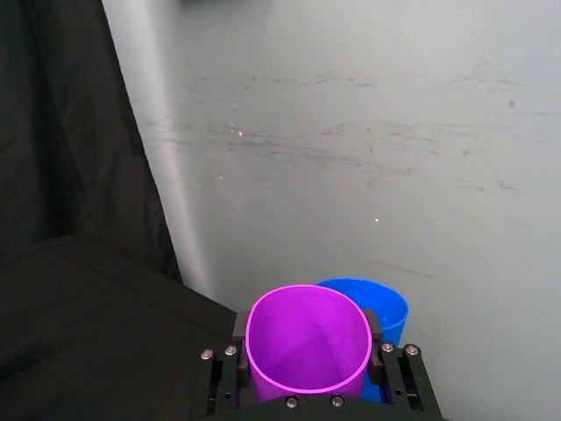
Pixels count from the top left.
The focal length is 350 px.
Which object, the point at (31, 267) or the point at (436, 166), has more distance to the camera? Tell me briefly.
It would be the point at (31, 267).
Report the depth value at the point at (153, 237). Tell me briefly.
I'd estimate 92.0 centimeters.
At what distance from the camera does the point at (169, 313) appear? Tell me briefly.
It's 49.6 centimeters away.
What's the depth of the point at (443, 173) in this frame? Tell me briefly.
Depth: 52.9 centimeters.
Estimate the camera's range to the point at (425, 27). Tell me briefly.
It's roughly 47.4 centimeters from the lens.
